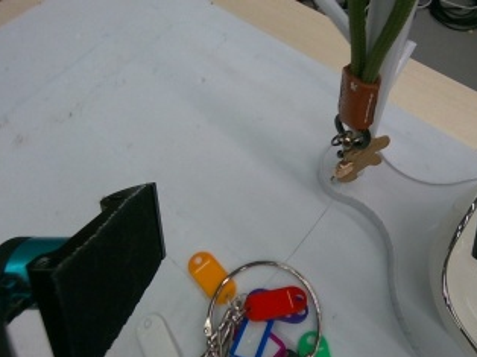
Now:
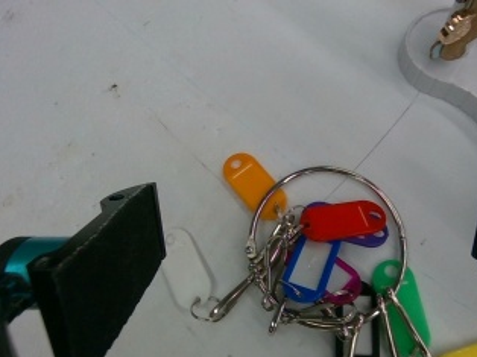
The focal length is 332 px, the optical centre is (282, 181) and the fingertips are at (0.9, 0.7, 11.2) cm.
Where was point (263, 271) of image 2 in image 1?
[217, 346]
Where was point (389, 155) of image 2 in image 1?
[310, 250]
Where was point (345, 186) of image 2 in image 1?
[278, 275]
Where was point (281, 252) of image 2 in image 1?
[230, 331]
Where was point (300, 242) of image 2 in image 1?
[244, 322]
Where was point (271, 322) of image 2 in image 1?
out of view
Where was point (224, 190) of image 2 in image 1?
[189, 281]
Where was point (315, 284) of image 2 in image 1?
[253, 355]
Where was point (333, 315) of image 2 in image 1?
out of view
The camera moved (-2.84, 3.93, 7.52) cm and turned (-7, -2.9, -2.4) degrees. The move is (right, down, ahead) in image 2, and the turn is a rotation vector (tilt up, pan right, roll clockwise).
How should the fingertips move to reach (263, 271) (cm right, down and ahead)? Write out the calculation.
Match in image 1: (217, 346)
Lens distortion: small
Corrected for the turn = (217, 346) rotated by (7, 2.9, 2.4) degrees = (231, 295)
Disparity in x = 231 − 263 = -32 px
Pixels from centre = 231 − 282 = -51 px
Depth = (focal length × move right − pixels from centre × move ahead) ÷ disparity = (332 × (-2.84) − (-51) × 7.52) ÷ (-32) = (-942.88 − (-383.52)) ÷ (-32) = -559.36 ÷ (-32) = 17.5 cm
Right of the camera = (x − centre x) × depth ÷ focal length = (263 − 282) × 17.5 ÷ 332 = -1.0 cm
Down from the camera = (y − centre y) × depth ÷ focal length = (271 − 181) × 17.5 ÷ 332 = 4.7 cm
Offset = (right, down, depth) − fingertips = (-1.0, 4.7, 17.5) − (0.9, 0.7, 11.2) = (-1.9, 4.0, 6.3) cm
If I closed now, would that point be between the fingertips? no
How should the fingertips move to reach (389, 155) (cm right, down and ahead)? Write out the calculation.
Match in image 1: (310, 250)
Lens distortion: small
Corrected for the turn = (310, 250) rotated by (7, 2.9, 2.4) degrees = (324, 210)
Disparity in x = 324 − 389 = -65 px
Pixels from centre = 324 − 282 = 42 px
Depth = (focal length × move right − pixels from centre × move ahead) ÷ disparity = (332 × (-2.84) − 42 × 7.52) ÷ (-65) = (-942.88 − 315.84) ÷ (-65) = -1258.72 ÷ (-65) = 19.4 cm
Right of the camera = (x − centre x) × depth ÷ focal length = (389 − 282) × 19.4 ÷ 332 = 6.3 cm
Down from the camera = (y − centre y) × depth ÷ focal length = (155 − 181) × 19.4 ÷ 332 = -1.5 cm
Offset = (right, down, depth) − fingertips = (6.3, -1.5, 19.4) − (0.9, 0.7, 11.2) = (5.4, -2.2, 8.2) cm
If I closed now, would that point be between the fingertips? no
